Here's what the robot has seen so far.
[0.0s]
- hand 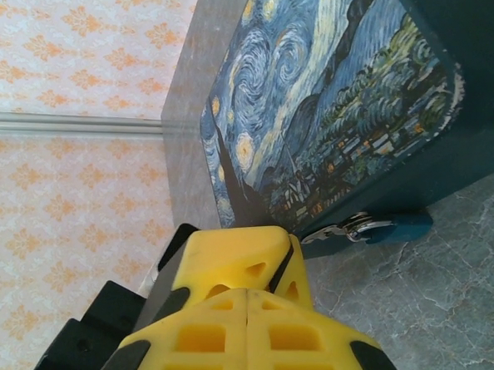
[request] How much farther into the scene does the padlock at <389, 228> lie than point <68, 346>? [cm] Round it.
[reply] 4 cm
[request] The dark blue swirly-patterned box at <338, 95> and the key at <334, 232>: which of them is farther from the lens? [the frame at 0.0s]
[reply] the key
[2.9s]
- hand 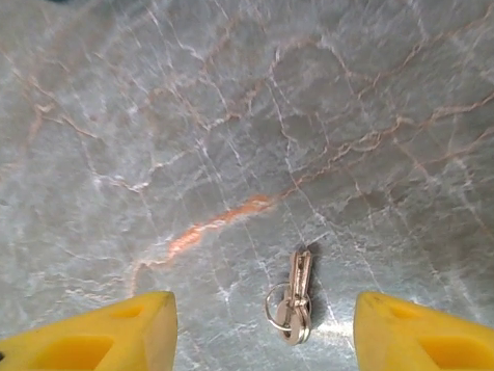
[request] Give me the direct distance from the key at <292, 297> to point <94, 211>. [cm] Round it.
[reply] 10 cm
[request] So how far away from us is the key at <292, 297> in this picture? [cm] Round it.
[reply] 14 cm
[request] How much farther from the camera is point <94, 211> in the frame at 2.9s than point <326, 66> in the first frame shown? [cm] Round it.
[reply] 7 cm
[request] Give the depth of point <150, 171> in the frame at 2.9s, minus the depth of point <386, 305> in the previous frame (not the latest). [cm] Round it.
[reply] -3 cm
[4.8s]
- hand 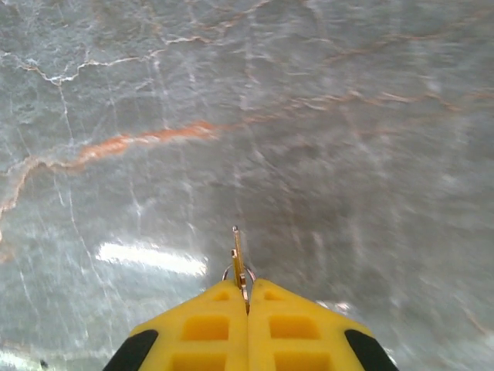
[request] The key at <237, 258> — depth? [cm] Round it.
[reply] 11 cm
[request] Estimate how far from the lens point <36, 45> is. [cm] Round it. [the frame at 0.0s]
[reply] 54 cm
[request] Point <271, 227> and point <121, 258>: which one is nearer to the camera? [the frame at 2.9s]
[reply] point <271, 227>
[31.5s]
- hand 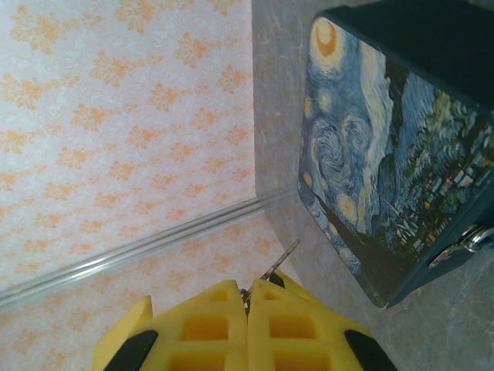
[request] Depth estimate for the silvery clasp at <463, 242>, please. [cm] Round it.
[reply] 16 cm
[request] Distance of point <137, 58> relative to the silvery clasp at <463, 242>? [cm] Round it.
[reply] 46 cm
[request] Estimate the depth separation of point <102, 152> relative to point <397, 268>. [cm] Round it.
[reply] 38 cm
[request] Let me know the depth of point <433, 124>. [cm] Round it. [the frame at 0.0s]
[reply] 9 cm
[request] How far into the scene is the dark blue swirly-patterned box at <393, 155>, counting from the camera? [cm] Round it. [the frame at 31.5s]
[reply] 15 cm
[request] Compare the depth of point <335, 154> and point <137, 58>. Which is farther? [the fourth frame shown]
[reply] point <137, 58>
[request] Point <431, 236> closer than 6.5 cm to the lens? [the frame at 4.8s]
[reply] nope
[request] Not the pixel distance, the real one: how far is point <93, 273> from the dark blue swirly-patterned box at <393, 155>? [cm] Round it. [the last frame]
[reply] 85 cm
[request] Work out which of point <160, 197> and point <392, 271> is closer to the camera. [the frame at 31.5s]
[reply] point <392, 271>
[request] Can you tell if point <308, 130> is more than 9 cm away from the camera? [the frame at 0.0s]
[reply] yep
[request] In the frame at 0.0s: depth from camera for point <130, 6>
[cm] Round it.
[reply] 50 cm
